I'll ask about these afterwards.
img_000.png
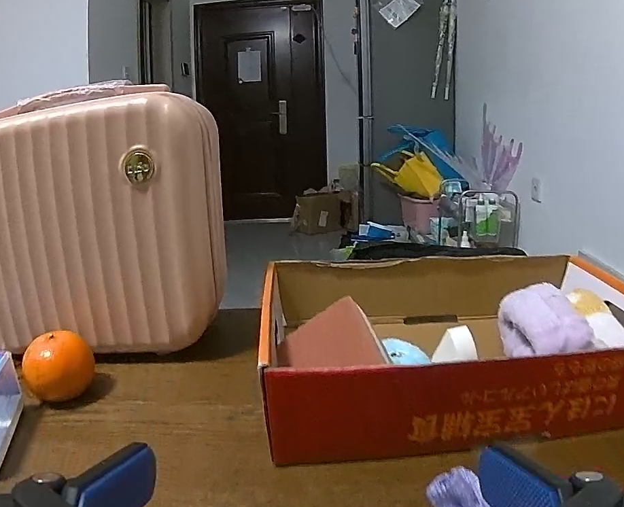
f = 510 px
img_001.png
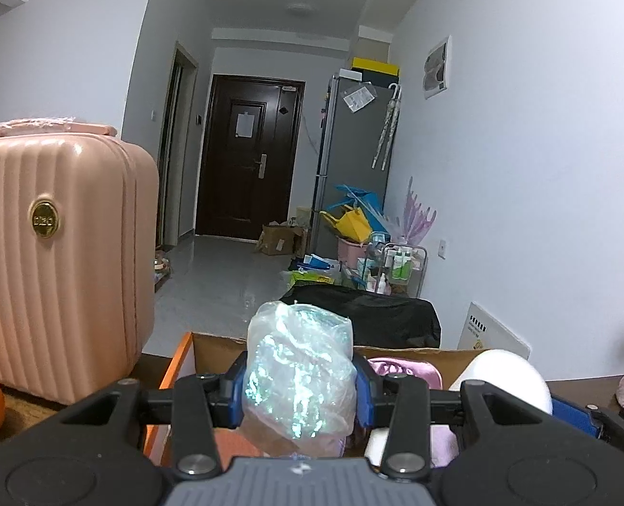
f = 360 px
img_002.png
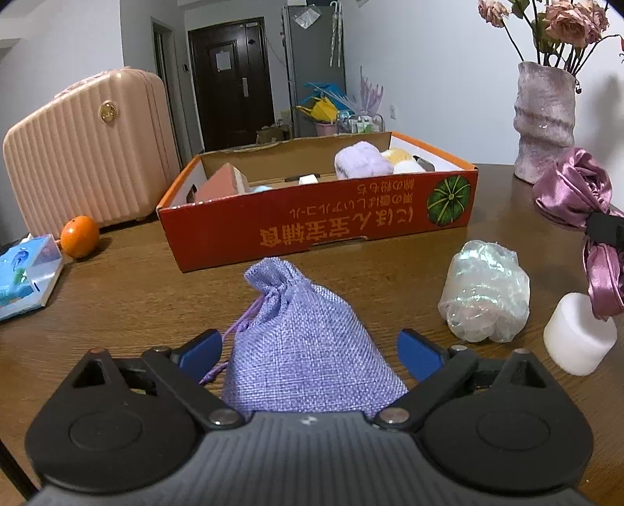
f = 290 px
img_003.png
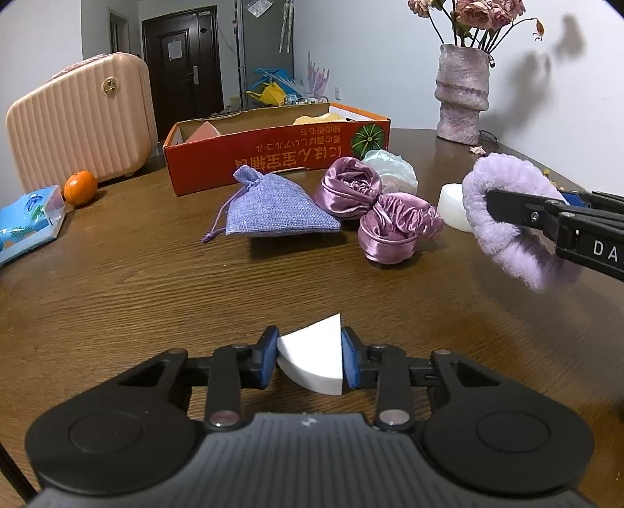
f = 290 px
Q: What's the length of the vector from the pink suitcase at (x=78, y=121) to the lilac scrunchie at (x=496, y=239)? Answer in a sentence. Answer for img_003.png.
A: It comes to 582 millimeters.
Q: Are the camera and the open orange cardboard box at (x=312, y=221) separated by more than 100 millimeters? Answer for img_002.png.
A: yes
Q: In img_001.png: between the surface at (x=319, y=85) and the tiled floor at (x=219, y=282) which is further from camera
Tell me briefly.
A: the surface at (x=319, y=85)
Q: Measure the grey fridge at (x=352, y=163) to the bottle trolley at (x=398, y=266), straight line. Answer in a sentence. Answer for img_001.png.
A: They're about 1265 millimeters apart.
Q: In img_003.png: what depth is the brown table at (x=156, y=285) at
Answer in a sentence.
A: It's roughly 214 millimeters from the lens.
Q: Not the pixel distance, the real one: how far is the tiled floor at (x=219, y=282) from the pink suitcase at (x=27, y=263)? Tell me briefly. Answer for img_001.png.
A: Estimated: 2746 millimeters.
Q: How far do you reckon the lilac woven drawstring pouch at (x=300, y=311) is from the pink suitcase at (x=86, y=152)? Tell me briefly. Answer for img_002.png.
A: About 387 millimeters.
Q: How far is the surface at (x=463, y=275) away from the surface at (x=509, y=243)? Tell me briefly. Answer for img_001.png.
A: Straight line: 329 millimeters.
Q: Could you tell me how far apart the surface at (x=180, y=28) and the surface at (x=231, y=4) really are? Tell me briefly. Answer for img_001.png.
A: About 759 millimeters, straight-line.
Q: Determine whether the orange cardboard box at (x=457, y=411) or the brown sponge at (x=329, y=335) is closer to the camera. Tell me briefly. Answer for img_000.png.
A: The orange cardboard box, I think.
